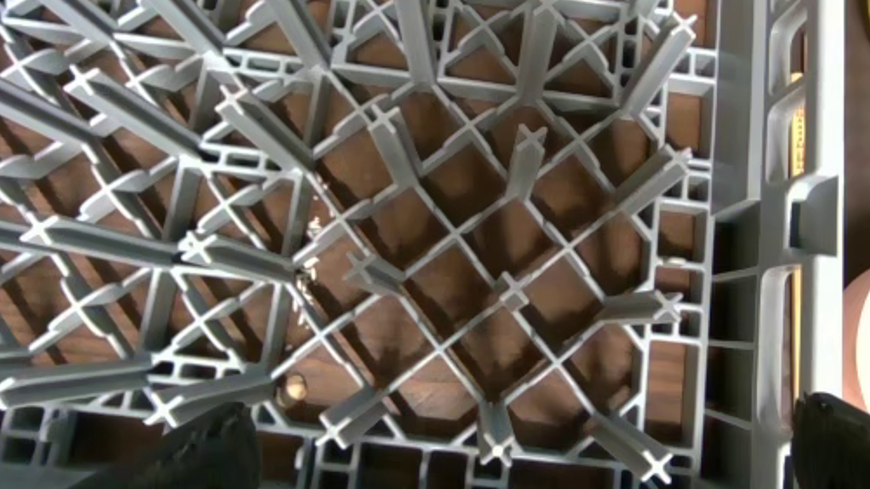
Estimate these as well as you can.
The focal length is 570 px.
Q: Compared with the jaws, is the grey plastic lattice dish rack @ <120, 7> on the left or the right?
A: left
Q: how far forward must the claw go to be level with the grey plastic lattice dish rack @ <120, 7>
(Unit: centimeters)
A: 23
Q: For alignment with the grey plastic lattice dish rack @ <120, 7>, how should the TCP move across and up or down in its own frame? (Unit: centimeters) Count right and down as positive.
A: -20, -5
